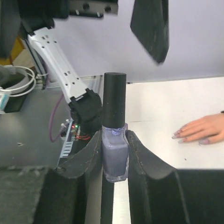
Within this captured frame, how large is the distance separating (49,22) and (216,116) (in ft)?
1.71

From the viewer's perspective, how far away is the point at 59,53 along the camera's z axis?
1.542 ft

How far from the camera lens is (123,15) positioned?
25.21 inches

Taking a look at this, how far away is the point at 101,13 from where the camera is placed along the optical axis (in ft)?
0.55

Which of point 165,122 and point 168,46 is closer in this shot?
point 168,46

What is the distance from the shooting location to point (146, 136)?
1.793 ft

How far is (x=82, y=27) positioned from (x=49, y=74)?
0.26m

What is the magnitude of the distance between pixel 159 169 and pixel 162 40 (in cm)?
7.6

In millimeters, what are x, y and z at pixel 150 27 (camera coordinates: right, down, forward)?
(25, -56, 121)

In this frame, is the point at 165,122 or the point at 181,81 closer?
the point at 165,122

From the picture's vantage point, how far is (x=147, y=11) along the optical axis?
12.4 centimetres

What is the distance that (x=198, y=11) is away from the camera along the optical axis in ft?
2.01

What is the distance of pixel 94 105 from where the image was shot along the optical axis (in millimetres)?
493

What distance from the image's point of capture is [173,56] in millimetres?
739

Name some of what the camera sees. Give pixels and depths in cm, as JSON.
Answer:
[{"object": "tall black cap", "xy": [115, 100], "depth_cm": 11.1}, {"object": "small purple bottle", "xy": [115, 156], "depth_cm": 11.3}]

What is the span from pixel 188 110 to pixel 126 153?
1.781ft

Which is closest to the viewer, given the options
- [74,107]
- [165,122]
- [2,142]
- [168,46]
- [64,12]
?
[168,46]

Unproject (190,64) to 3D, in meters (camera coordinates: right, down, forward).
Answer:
(0.331, -0.200, 0.759)
